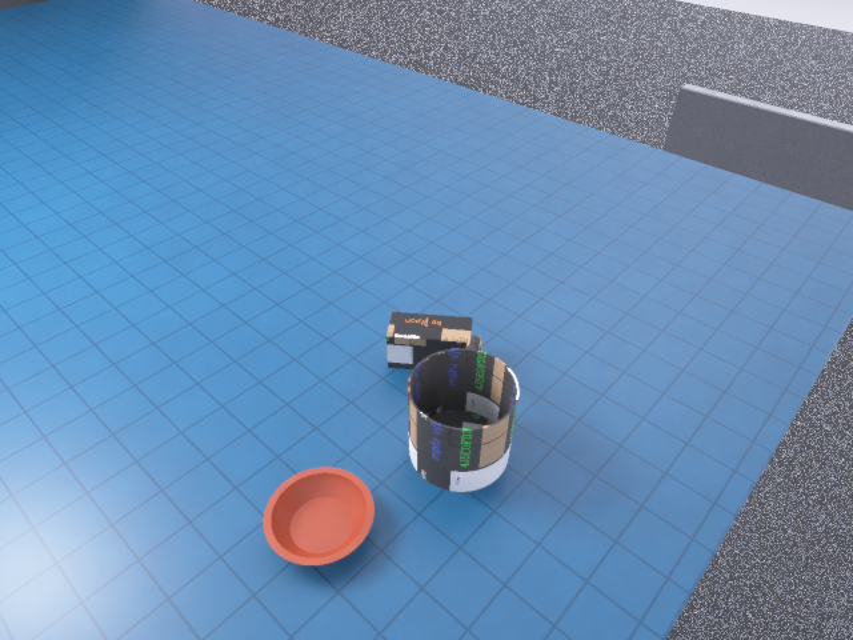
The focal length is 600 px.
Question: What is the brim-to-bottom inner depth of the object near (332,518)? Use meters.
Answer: 0.013

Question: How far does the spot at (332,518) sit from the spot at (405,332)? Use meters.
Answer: 0.150

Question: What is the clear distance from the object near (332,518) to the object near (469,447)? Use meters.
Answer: 0.039

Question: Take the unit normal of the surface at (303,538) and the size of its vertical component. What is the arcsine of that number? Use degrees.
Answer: 89

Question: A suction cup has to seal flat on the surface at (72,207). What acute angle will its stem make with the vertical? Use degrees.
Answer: 0

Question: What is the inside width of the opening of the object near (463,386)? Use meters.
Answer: 0.069

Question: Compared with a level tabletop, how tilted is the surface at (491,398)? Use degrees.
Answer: 90

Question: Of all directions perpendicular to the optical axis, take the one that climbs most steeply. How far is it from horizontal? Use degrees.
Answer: 49

